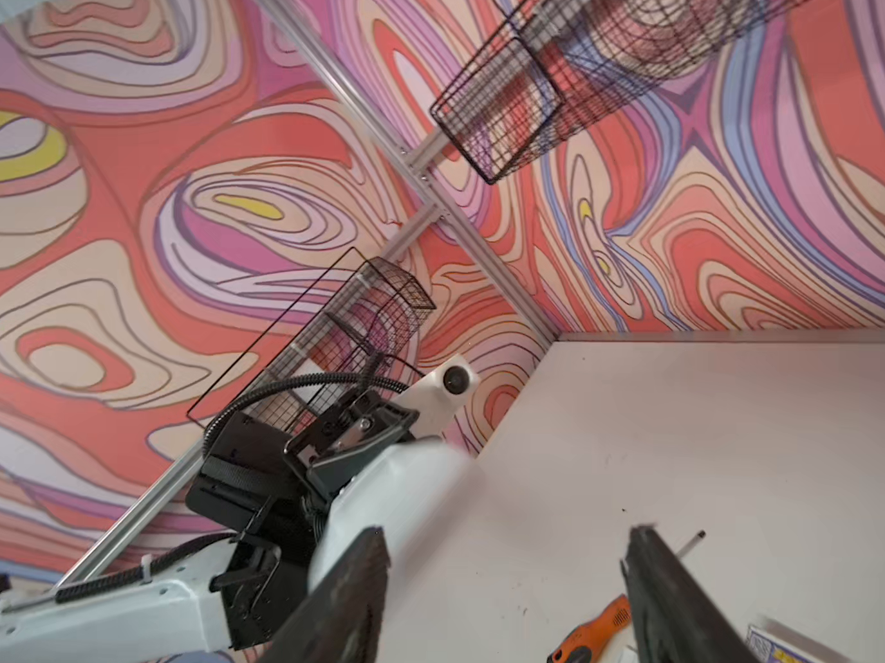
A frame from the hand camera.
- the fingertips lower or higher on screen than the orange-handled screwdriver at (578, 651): Higher.
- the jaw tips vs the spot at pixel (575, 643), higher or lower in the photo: Higher.
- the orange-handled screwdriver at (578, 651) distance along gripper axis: 167 mm.
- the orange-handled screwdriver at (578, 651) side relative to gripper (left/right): Right.
